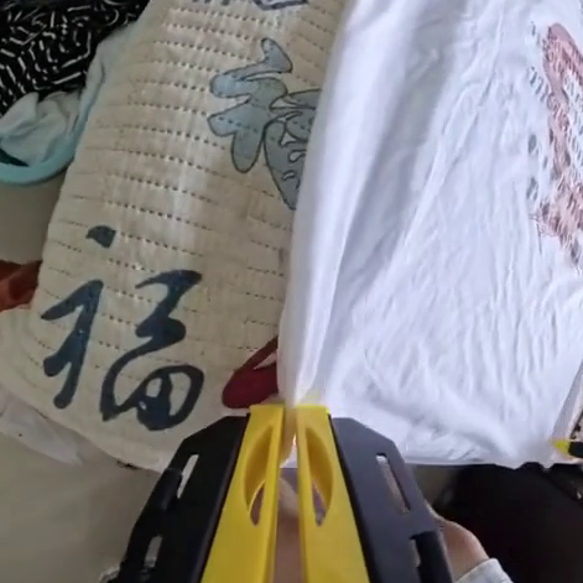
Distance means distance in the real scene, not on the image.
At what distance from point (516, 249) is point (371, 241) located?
0.16m

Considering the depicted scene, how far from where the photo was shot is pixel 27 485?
0.61m

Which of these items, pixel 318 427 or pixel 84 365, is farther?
pixel 84 365

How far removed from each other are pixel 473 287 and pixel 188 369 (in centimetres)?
22.4

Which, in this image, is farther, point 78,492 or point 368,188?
point 78,492

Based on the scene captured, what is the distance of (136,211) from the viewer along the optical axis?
0.17 meters

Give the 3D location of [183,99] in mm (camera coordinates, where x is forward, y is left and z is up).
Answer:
(176, 56, 108)

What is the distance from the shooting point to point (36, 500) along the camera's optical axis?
2.033 ft

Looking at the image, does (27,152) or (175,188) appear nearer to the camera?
(175,188)

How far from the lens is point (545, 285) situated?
0.32m

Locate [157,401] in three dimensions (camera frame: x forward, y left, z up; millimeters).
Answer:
(182, 77, -59)

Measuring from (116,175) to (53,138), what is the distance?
256 mm

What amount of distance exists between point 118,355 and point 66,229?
8.3cm

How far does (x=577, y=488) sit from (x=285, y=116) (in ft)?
4.84

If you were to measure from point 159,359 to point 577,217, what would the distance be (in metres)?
0.43

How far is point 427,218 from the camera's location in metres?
0.23

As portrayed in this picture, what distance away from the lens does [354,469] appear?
0.08 meters

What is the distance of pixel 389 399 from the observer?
246mm

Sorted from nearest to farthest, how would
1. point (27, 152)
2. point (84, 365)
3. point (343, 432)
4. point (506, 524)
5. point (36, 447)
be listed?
1. point (343, 432)
2. point (84, 365)
3. point (27, 152)
4. point (36, 447)
5. point (506, 524)

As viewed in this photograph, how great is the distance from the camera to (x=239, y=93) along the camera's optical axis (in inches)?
7.19

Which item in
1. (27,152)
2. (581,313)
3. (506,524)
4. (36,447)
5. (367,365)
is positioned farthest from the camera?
(506,524)

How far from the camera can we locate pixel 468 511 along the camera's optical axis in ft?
4.15

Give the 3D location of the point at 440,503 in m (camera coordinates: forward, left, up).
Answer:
(1.413, -0.768, -1.010)
